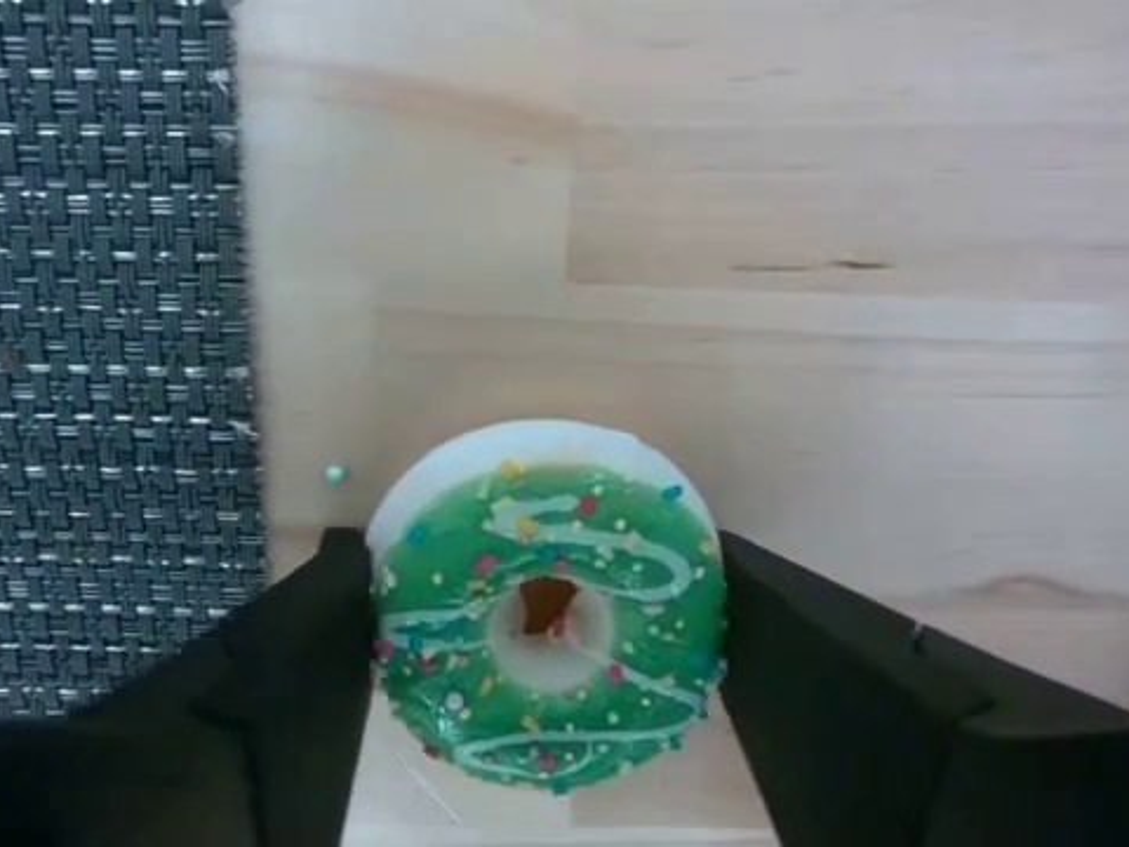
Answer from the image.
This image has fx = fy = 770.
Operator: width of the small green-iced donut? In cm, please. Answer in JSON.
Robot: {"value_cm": 4.1}
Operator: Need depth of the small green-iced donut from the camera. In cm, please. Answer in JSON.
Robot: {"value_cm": 8.5}
